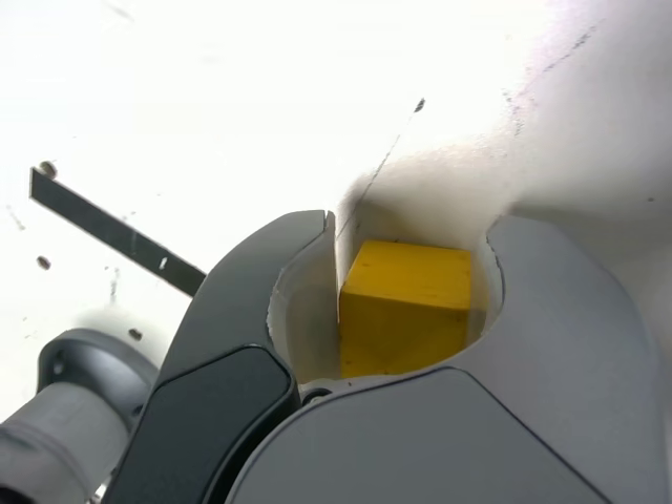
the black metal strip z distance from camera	207 millimeters
